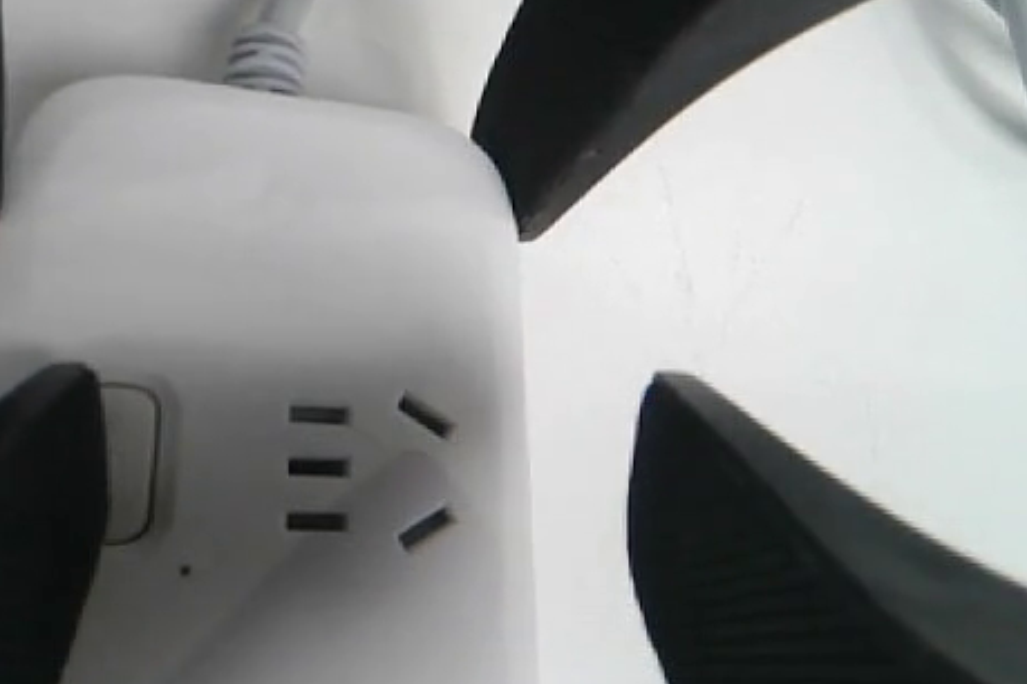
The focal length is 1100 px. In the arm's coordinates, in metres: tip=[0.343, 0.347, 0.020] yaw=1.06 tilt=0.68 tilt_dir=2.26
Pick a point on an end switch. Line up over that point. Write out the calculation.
End switch: pixel (137, 459)
Where the gripper would land: (326, 507)
Error right in the image: about -0.023 m
Error up in the image: about 0.006 m
Image right, in the arm's axes = (cos(yaw), sin(yaw)) = (cos(1.06), sin(1.06)) = (0.489, 0.872)
Image up, in the arm's axes = (-sin(yaw), cos(yaw)) = (-0.872, 0.489)
Move = error right * image right + error up * image up = -0.023 * (0.489, 0.872) + 0.006 * (-0.872, 0.489) = (-0.016, -0.017) m
New position = tip + move = (0.343, 0.347) + (-0.016, -0.017) = (0.327, 0.330) m
Length of the move = sqrt((-0.016)^2 + (-0.017)^2) = 0.023 m
Lined up already (within 0.02 m)? 0.023 >= 0.02, so no
